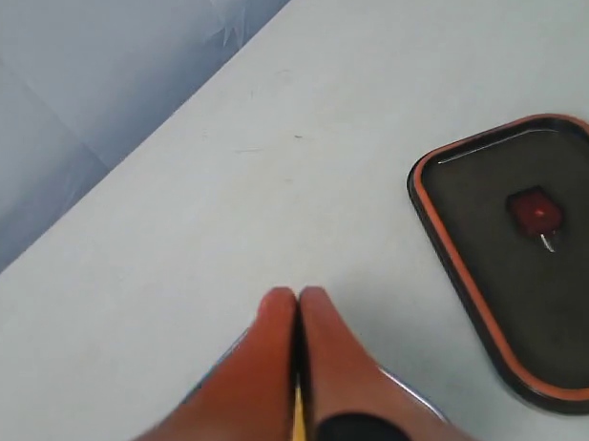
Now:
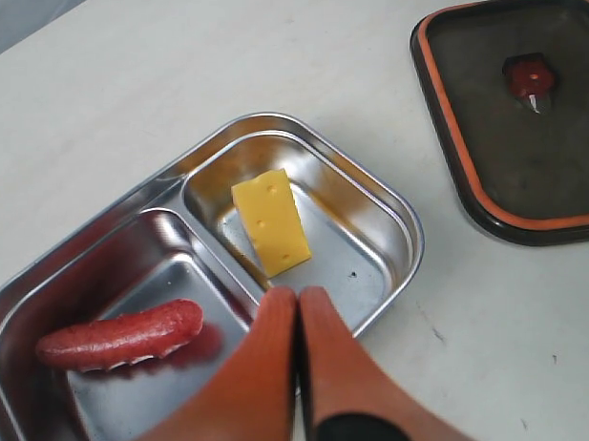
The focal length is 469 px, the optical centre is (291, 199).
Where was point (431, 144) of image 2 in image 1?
[450, 300]
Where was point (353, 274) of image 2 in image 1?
out of view
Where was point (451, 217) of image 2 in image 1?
[488, 387]
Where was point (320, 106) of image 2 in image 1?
[332, 268]
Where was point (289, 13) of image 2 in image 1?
[287, 169]
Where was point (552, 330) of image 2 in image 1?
out of view
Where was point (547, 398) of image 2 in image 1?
out of view
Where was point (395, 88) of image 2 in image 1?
[402, 238]
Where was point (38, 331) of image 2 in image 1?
out of view
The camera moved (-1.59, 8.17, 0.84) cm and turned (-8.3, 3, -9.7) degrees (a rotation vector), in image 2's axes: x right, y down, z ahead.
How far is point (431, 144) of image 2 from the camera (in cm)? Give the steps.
In image 1: (450, 300)
Lens distortion: small
Without the rotation = (450, 300) rotated by (8.3, -3, 9.7) degrees = (407, 252)
Shift in y = 252 − 144 = 108 px
Pixels from centre = 252 − 199 = 53 px
Depth = (focal length × move down − pixels from centre × move ahead) ÷ shift = (469 × 8.17 − 53 × 0.84) ÷ 108 = (3831.73 − 44.52) ÷ 108 = 3787.21 ÷ 108 = 35.1 cm
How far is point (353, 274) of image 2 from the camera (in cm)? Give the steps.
In image 1: out of view, so can't triangulate
Estimated depth ≈ 30.3 cm
